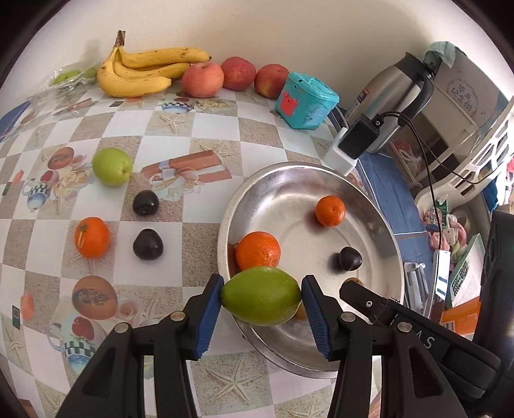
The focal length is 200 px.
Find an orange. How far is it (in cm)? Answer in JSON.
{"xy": [259, 249], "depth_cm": 15.6}
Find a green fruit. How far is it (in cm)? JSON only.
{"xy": [265, 296], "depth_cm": 10.2}
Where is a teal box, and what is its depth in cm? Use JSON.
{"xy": [304, 102], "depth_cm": 26.2}
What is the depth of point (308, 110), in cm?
27.3
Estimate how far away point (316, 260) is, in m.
0.210
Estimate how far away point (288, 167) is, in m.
0.211
